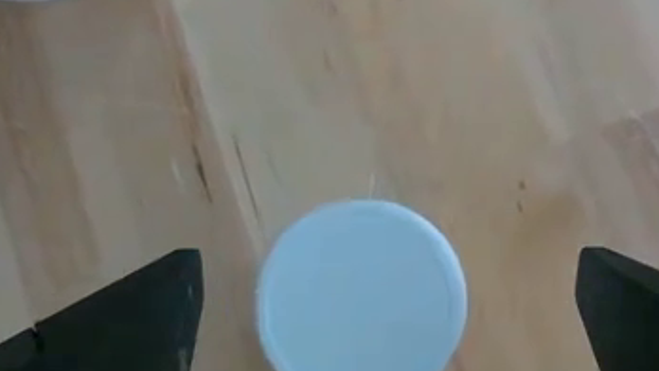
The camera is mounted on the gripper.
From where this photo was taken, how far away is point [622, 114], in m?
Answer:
Roughly 0.168 meters from the viewpoint.
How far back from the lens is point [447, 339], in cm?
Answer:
That's 10.4 centimeters.
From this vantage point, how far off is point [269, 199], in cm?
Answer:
Somewhere near 18.0 centimeters.
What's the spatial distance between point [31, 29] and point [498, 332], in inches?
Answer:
Around 6.7 inches, point to point.
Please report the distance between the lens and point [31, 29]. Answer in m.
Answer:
It's about 0.199 meters away.
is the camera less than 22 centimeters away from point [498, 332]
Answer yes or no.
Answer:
yes
